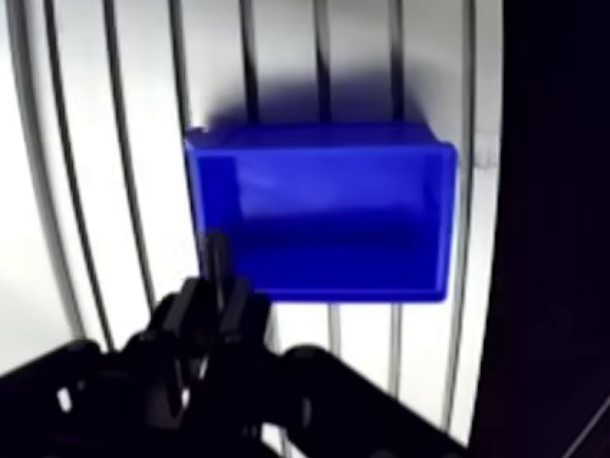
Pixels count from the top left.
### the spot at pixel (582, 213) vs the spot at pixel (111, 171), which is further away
The spot at pixel (582, 213).

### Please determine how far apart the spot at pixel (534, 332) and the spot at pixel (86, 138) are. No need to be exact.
57 in.

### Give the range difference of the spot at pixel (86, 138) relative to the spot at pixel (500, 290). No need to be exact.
-42 in.

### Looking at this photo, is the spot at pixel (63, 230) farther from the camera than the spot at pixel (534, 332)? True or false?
False.

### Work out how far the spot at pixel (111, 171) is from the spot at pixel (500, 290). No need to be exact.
50 in.

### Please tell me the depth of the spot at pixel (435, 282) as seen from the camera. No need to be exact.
14 in.

